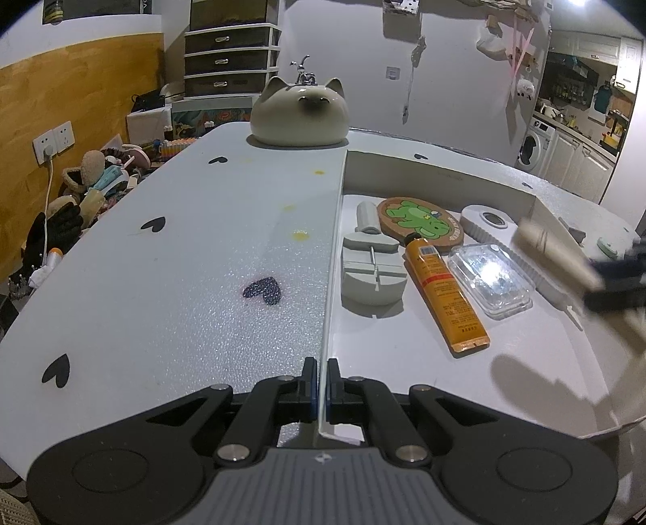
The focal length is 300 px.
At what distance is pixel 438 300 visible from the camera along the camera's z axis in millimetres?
213

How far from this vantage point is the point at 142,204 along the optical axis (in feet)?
1.006

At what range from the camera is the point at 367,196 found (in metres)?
0.341

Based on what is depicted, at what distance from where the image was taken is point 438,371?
182 millimetres

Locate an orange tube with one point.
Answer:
[444, 291]

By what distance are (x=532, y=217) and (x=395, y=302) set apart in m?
0.279

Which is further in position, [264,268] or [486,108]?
[486,108]

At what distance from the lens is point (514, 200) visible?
330 mm

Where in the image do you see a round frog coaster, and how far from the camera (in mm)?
[420, 220], 296 mm

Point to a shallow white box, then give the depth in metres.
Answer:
(444,364), 0.186 metres

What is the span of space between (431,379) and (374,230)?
130 millimetres

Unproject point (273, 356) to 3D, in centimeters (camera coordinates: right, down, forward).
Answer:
(-3.0, 3.8, 18.2)

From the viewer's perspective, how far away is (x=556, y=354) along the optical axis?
19.5cm

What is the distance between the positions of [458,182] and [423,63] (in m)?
1.012

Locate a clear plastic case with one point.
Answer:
[489,281]

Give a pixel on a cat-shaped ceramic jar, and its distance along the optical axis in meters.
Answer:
(299, 115), 0.419 meters

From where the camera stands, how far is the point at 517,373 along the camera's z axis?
182 mm

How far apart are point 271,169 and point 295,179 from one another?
0.050m

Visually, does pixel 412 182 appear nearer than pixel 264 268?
No

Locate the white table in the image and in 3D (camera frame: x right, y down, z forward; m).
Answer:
(182, 263), at (-0.119, -0.027, 0.236)

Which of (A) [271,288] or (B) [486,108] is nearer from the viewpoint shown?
(A) [271,288]

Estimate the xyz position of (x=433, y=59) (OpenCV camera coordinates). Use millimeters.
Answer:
(451, -955, 881)

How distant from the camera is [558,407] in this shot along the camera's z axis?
0.524 feet
